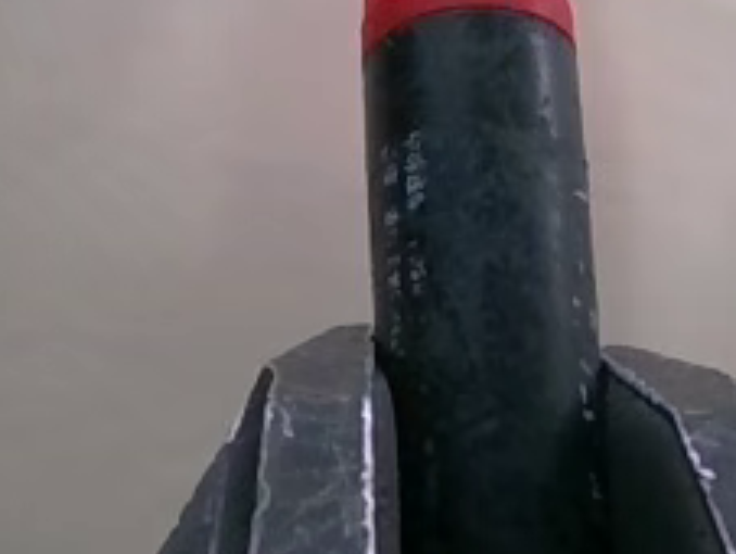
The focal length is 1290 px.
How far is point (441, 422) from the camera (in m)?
0.09
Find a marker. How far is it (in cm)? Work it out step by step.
Location: (477, 171)
Opposite edges: (390, 377), (597, 360)
Size in pixels = √((597 − 390)² + (377 − 360)²) = 208 px
Actual size ≈ 1.4 cm
Depth = focal length × actual size ÷ size in pixels = 1290 × 1.4 ÷ 208 = 8.7 cm
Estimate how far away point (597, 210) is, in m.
0.12
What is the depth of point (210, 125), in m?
0.12
